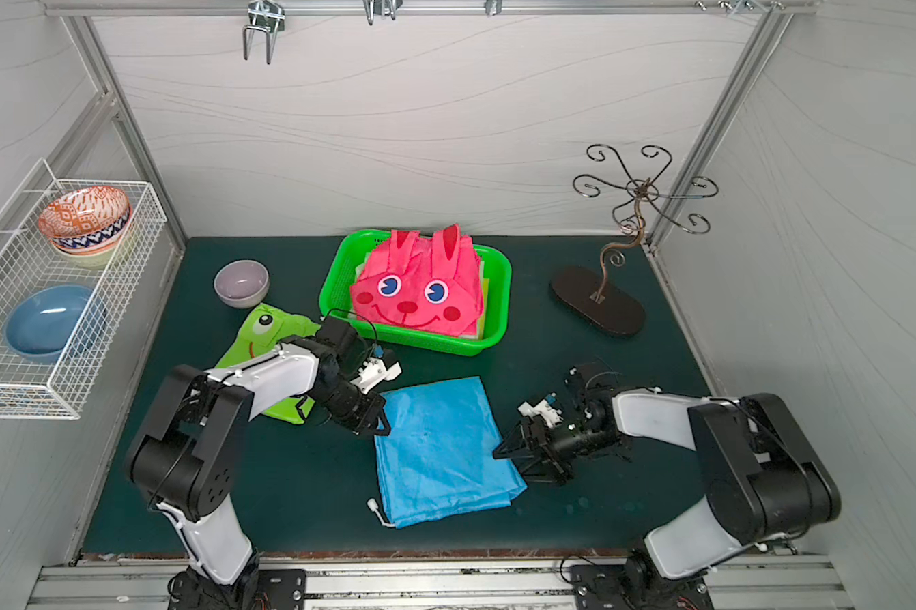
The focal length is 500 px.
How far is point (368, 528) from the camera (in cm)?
82.4
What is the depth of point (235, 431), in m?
0.488
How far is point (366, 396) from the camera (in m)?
0.819
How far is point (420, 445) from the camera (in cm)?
88.3
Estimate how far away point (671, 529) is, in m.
0.616
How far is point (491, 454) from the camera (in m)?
0.844
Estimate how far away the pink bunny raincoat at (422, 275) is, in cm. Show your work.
Edge pixels: (362, 265), (482, 285)
True size ≈ 25.9 cm
Size in pixels = sqrt((482 - 362)^2 + (285 - 265)^2) = 122 px
Distance = focal length * true size / size in pixels = 500 * 25.9 / 122 = 106.1 cm
